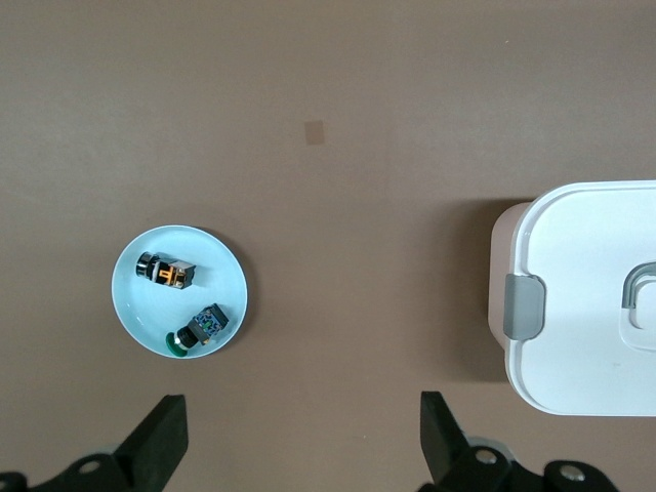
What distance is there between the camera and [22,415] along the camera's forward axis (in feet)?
1.917

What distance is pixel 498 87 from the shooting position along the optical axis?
498 millimetres

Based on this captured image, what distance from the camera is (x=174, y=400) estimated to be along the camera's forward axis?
0.474ft

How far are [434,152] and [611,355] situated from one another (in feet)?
0.980

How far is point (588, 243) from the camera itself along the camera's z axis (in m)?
0.378

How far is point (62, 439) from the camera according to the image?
0.589 meters

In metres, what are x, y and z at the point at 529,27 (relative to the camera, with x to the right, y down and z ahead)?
(0.245, -0.276, 0.486)

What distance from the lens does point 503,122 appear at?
1.653ft

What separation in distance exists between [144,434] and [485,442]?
562 millimetres

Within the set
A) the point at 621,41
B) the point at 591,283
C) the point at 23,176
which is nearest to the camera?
the point at 591,283

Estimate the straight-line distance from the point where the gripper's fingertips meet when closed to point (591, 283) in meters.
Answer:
0.344

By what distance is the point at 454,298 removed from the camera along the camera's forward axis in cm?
54.1

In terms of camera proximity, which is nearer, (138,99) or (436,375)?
(138,99)

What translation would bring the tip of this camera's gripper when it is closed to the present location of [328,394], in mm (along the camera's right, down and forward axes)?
(7, 143, 402)

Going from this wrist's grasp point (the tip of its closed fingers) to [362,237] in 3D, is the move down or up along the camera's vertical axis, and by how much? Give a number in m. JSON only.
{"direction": "up", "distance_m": 0.080}

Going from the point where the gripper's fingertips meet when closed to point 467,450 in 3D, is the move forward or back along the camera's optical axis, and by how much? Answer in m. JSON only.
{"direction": "back", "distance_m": 0.056}

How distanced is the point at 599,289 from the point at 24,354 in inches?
29.05

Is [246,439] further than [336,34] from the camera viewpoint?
Yes

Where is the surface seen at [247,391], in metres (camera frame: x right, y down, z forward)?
(-0.120, 0.202, 0.569)

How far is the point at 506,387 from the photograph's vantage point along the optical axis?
0.558 metres

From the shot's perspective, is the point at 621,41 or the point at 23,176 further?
the point at 23,176

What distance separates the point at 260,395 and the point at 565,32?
62.2 cm

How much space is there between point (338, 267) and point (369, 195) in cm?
10.4

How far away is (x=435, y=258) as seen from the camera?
0.533 metres

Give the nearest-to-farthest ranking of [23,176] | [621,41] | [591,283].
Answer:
[591,283] → [621,41] → [23,176]

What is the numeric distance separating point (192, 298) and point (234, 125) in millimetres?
240

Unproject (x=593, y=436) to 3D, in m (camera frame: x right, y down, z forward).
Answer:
(0.378, 0.267, 0.566)
